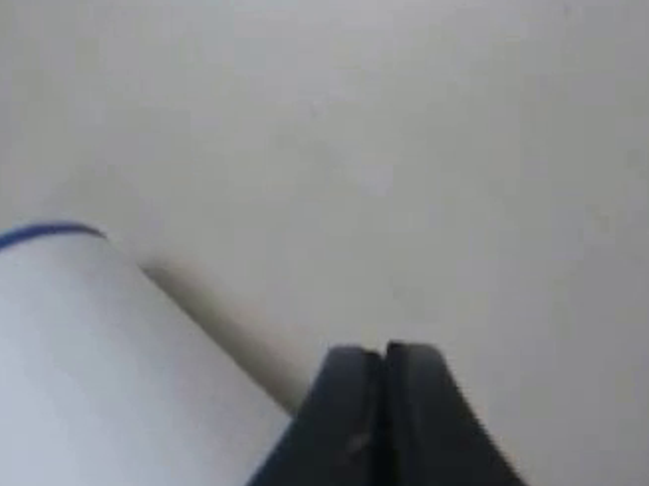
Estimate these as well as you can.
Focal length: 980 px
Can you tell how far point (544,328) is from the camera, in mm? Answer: 201 mm
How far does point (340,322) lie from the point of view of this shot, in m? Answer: 0.222 m
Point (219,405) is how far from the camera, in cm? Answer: 18.6 cm
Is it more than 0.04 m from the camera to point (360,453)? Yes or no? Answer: yes
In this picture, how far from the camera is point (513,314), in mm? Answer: 204 mm
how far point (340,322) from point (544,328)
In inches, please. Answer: 1.8 in
